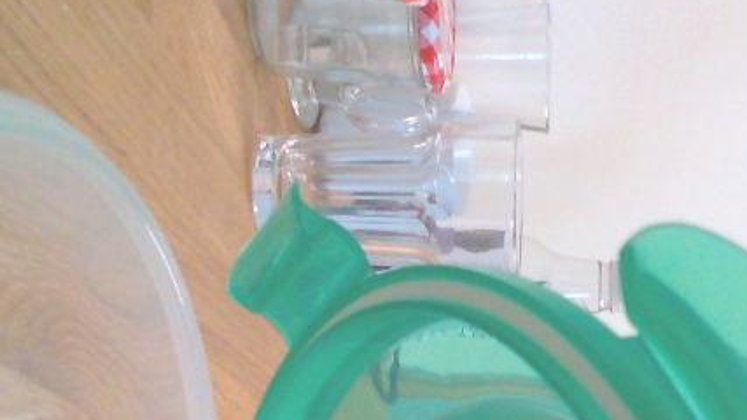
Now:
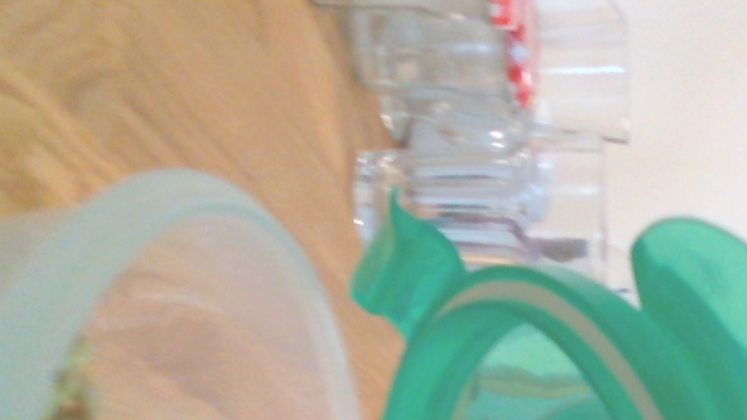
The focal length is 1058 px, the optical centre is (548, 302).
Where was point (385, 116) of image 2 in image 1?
[294, 102]
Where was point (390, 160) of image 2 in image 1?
[294, 143]
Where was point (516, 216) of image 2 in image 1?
[425, 203]
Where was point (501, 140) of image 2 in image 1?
[413, 126]
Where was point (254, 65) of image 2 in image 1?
[131, 32]
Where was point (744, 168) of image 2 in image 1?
[672, 166]
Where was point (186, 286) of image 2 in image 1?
[35, 265]
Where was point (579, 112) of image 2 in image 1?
[500, 101]
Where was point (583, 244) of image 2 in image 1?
[500, 234]
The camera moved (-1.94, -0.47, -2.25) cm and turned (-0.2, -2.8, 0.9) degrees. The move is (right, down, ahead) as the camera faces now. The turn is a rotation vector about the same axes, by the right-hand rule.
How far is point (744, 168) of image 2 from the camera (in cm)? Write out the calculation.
Match in image 1: (672, 166)
Lens distortion: small
With the camera's turn undone = (672, 166) rotated by (0.2, 2.8, -0.9) degrees = (723, 159)
Parallax in x = 723 − 744 = -21 px
Pixels from centre = 723 − 548 = 175 px
Depth = (focal length × move right − pixels from centre × move ahead) / parallax = (1058 × (-1.94) − 175 × (-2.25)) / (-21) = (-2052.52 − (-393.75)) / (-21) = -1658.77 / (-21) = 79.0 cm
